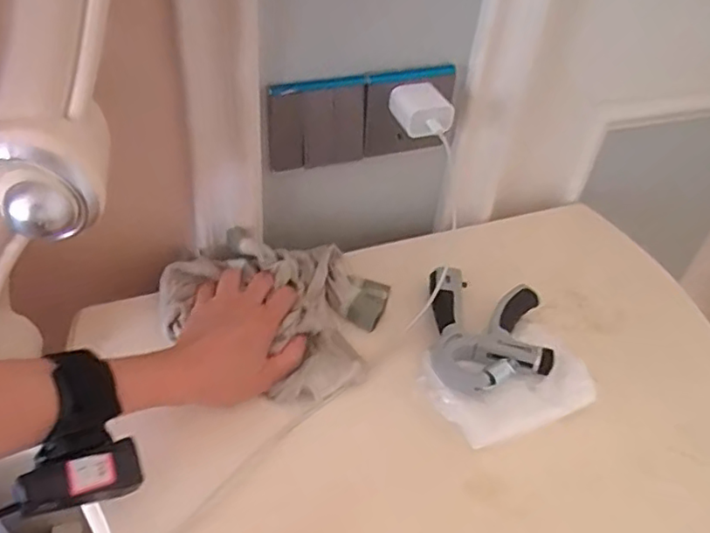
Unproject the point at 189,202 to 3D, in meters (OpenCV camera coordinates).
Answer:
(-0.153, -0.059, 0.570)

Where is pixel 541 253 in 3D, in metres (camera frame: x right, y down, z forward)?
(0.191, -0.013, 0.629)

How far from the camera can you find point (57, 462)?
14.68 inches

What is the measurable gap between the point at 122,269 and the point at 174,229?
65mm

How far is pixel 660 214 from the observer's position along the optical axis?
96.0 cm

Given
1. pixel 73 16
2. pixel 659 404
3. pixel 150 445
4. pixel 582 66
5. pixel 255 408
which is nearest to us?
pixel 73 16

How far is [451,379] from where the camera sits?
486 millimetres

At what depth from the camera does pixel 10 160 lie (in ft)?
1.145

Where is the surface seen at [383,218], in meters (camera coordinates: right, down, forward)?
(0.031, -0.051, 0.661)

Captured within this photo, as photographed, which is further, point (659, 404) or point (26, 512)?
point (659, 404)

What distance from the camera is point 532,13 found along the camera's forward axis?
0.541 meters

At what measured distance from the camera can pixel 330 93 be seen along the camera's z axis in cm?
53.1

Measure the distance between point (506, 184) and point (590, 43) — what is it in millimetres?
159

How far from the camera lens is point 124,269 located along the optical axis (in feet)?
1.937

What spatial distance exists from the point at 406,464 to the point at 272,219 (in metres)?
0.274

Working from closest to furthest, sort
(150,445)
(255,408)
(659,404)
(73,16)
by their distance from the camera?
(73,16) → (150,445) → (255,408) → (659,404)

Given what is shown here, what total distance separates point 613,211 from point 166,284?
0.728 meters

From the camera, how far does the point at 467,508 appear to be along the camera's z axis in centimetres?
43.8

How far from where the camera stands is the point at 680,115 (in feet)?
2.336

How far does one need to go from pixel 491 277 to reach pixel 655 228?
1.671 feet

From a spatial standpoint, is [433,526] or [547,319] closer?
[433,526]

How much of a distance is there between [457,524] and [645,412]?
0.652 ft
